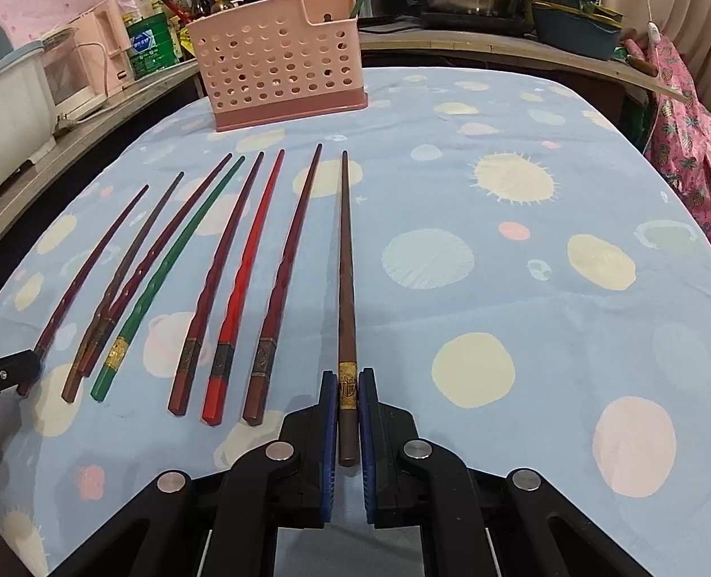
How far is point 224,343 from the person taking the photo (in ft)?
0.514

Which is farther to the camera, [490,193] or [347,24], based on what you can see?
[347,24]

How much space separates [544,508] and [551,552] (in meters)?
0.012

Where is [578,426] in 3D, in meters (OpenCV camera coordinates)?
(0.089, 0.054, 0.111)

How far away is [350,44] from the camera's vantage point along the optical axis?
0.987 ft

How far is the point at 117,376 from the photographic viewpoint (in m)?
0.153

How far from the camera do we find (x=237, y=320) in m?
0.168

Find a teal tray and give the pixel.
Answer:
(573, 30)

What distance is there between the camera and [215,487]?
6.4 centimetres

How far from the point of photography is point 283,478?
6.7 centimetres

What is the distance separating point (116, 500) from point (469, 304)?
0.621ft

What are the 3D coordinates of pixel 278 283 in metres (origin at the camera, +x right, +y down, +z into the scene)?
(-0.040, -0.003, 0.181)

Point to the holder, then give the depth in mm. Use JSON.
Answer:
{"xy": [285, 64], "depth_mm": 310}

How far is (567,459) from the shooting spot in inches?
4.08

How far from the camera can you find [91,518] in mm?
100

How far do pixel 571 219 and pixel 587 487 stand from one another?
0.161 m

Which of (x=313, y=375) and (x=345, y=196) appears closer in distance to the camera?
(x=313, y=375)

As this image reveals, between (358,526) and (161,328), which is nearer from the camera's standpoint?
(358,526)

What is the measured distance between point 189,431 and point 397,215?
0.165m
